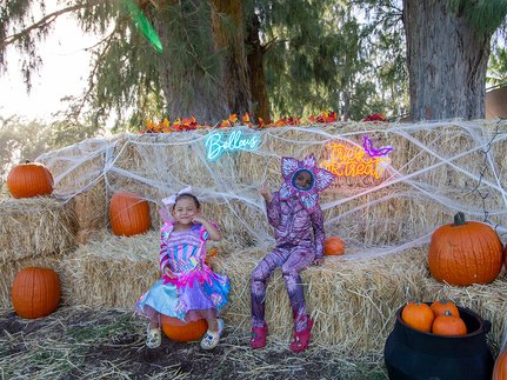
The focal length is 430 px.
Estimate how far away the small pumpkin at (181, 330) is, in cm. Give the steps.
Endpoints: (161, 327), (206, 330)
Physical size ≈ 33.9 cm
Size in the image = sqrt((206 - 161)^2 + (330 - 327)^2) = 45 px
Depth = focal length * physical size / size in the image = 430 * 33.9 / 45 = 323.9 cm
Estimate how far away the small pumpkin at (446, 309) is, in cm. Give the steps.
Endpoints: (431, 308), (458, 309)
Physical size ≈ 15.2 cm
Size in the image = sqrt((458 - 431)^2 + (309 - 308)^2) = 27 px
Depth = focal length * physical size / size in the image = 430 * 15.2 / 27 = 242.1 cm
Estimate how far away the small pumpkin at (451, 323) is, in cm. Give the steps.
Endpoints: (431, 326), (466, 326)
Physical size ≈ 18.2 cm
Size in the image = 466 - 431 = 35 px
Depth = focal length * physical size / size in the image = 430 * 18.2 / 35 = 223.6 cm
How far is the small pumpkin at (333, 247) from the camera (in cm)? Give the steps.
Endpoints: (323, 246), (345, 246)
Physical size ≈ 17.4 cm
Size in the image = 345 - 323 = 22 px
Depth = focal length * physical size / size in the image = 430 * 17.4 / 22 = 340.1 cm
